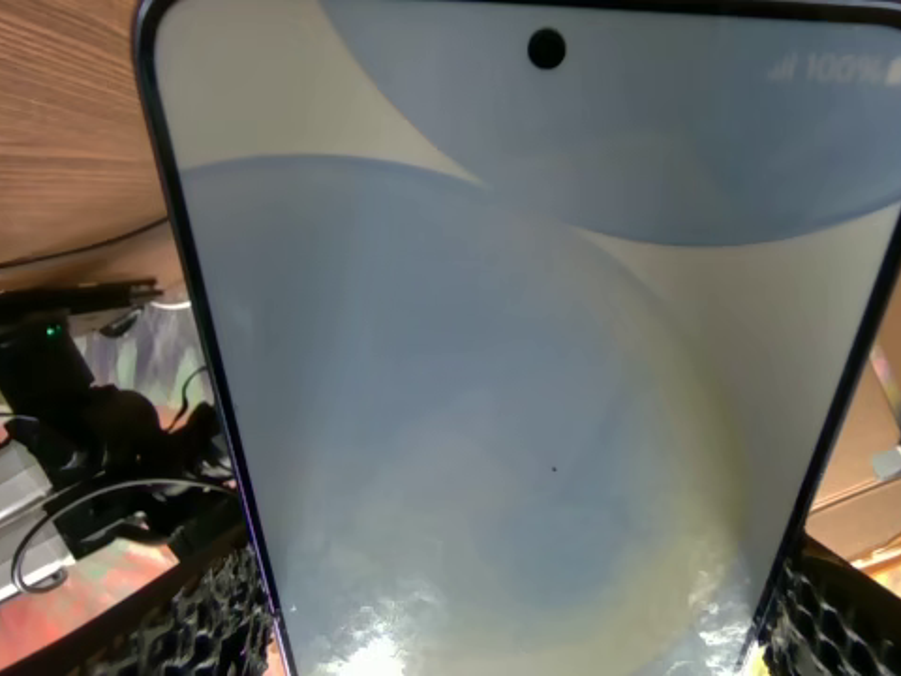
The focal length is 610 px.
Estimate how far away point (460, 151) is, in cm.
6.3
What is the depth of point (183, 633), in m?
0.068
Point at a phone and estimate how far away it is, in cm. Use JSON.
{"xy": [547, 213], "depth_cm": 6.6}
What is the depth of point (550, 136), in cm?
6.2
